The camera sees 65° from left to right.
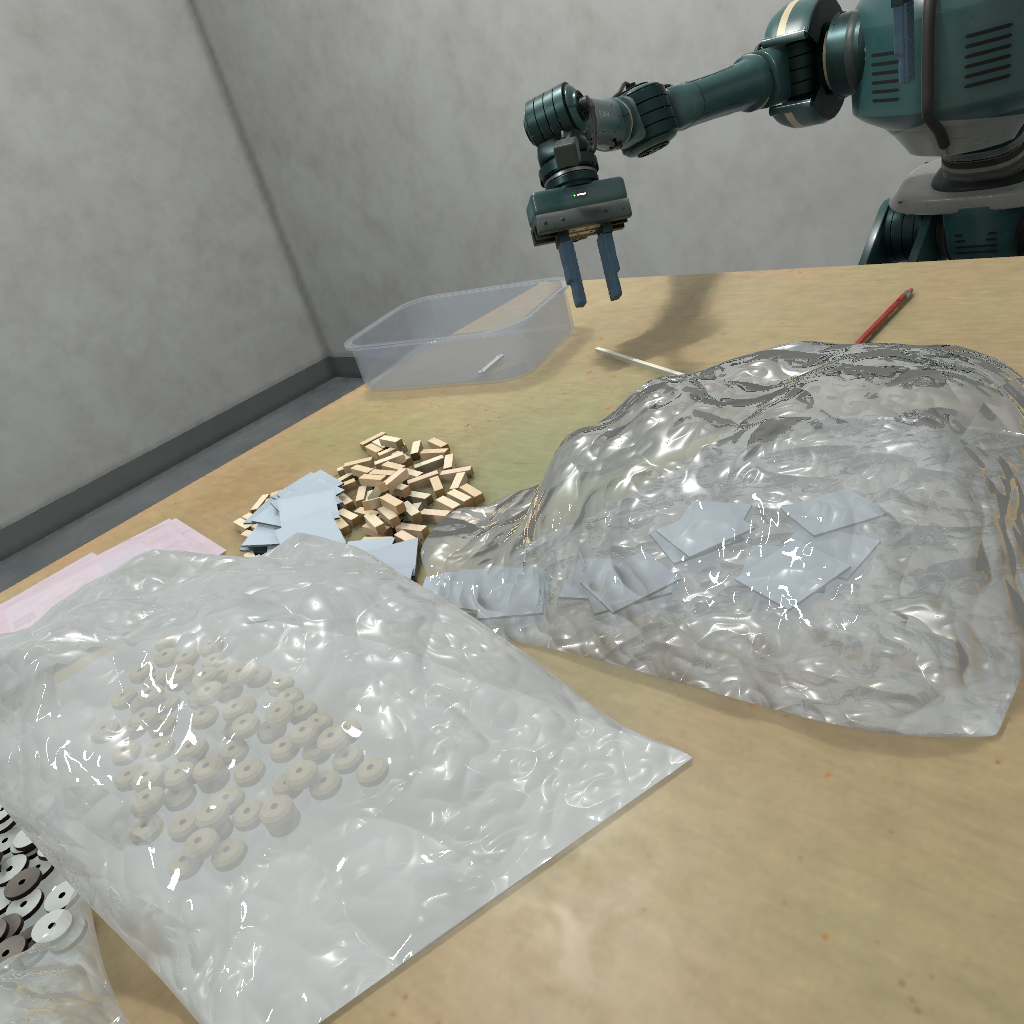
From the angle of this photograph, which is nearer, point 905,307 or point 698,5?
point 905,307

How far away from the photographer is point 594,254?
252.7cm

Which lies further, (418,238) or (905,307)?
(418,238)

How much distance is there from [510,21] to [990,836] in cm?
248.9

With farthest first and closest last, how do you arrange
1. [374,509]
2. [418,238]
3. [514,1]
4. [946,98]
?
1. [418,238]
2. [514,1]
3. [946,98]
4. [374,509]

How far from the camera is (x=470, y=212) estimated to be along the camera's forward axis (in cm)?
276.9

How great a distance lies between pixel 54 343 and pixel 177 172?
84.3cm

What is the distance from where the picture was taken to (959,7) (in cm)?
103.7

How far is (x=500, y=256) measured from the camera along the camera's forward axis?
2.787 m

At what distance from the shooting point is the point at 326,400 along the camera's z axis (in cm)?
357.3

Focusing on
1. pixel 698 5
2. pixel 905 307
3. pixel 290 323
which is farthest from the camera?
pixel 290 323

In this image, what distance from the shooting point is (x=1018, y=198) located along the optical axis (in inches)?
50.12

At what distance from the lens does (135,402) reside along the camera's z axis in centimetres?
320.7

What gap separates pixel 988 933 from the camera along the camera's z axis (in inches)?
12.26

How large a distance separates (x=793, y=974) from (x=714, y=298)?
89.5cm

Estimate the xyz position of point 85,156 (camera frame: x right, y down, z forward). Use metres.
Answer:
(-1.564, -1.303, 2.946)

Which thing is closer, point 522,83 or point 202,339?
point 522,83

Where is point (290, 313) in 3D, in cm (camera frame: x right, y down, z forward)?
(-100.5, -90.1, 364.8)

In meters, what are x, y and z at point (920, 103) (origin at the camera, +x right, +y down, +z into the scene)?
(0.563, -0.563, 1.107)

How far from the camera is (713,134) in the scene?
6.845 ft

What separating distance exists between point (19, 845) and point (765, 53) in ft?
4.404

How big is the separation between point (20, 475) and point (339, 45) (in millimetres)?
1910

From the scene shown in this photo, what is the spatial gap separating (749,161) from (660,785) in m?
2.023
